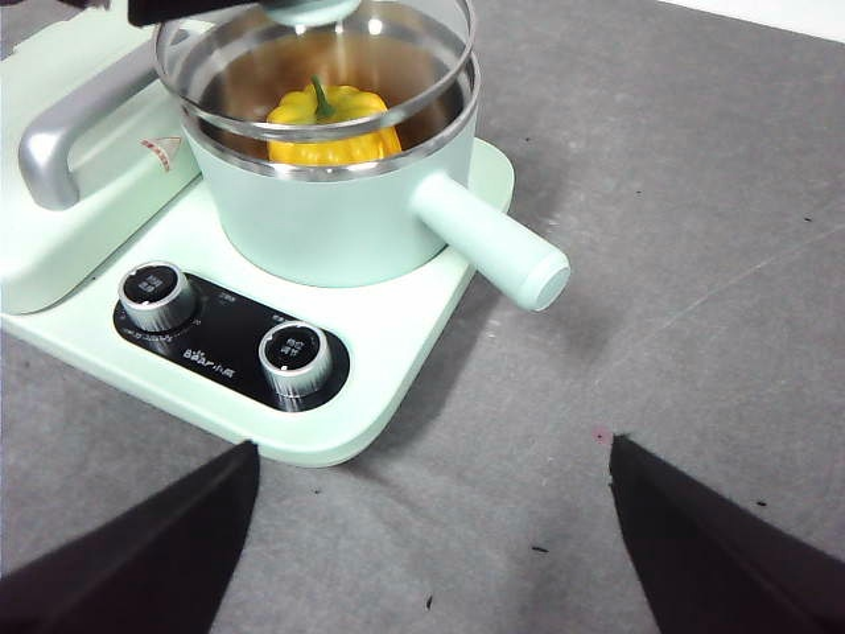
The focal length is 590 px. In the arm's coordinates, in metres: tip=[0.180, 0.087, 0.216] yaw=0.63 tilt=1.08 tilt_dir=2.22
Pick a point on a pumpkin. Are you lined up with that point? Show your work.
Pumpkin: pixel (333, 151)
Spot straight below the gripper: below the image
Gap right in the image ≈ -0.050 m
Gap up in the image ≈ 0.188 m
Image right, in the arm's axes = (cos(yaw), sin(yaw)) = (cos(0.63), sin(0.63)) = (0.808, 0.589)
Image up, in the arm's axes = (-sin(yaw), cos(yaw)) = (-0.589, 0.808)
Move = gap right × image right + gap up × image up = -0.050 × (0.808, 0.589) + 0.188 × (-0.589, 0.808) = (-0.151, 0.122) m
Goal = tip + move = (0.180, 0.087) + (-0.151, 0.122) = (0.029, 0.209) m
Length of the move = √((-0.151)² + 0.122²) = 0.194 m
Lined up (within 0.02 m)? 0.194 ≥ 0.02, so no
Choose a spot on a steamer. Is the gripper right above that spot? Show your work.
Steamer: pixel (330, 218)
Spot straight below the gripper: below the image
Gap right in the image ≈ -0.053 m
Gap up in the image ≈ 0.166 m
Image right, in the arm's axes = (cos(yaw), sin(yaw)) = (cos(0.63), sin(0.63)) = (0.808, 0.589)
Image up, in the arm's axes = (-sin(yaw), cos(yaw)) = (-0.589, 0.808)
Move = gap right × image right + gap up × image up = -0.053 × (0.808, 0.589) + 0.166 × (-0.589, 0.808) = (-0.141, 0.103) m
Goal = tip + move = (0.180, 0.087) + (-0.141, 0.103) = (0.039, 0.190) m
Length of the move = √((-0.141)² + 0.103²) = 0.175 m
Lined up (within 0.02 m)? 0.175 ≥ 0.02, so no
